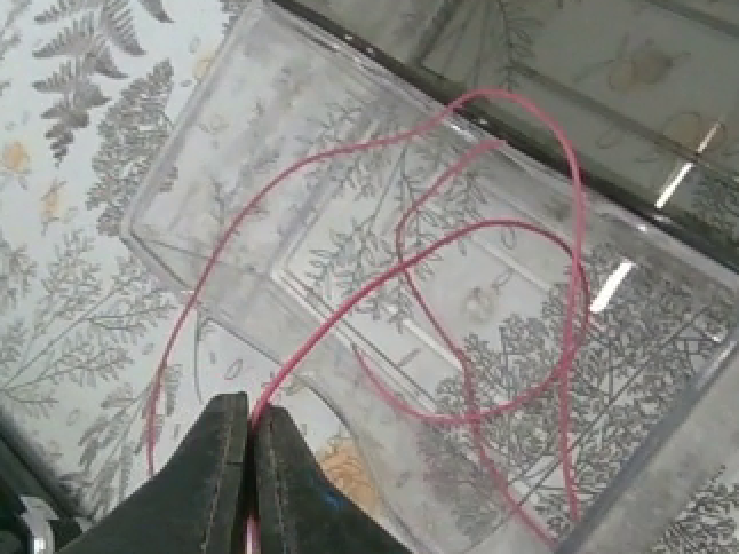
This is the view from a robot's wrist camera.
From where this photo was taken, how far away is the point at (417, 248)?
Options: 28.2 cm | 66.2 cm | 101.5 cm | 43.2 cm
28.2 cm
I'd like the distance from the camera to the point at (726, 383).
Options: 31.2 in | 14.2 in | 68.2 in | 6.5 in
6.5 in
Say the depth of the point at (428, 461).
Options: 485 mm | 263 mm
263 mm
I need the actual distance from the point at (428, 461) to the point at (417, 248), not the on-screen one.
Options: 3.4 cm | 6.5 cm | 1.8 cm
6.5 cm
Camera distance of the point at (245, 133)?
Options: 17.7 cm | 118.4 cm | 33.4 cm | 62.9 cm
33.4 cm
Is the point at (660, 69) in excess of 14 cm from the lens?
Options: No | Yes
Yes
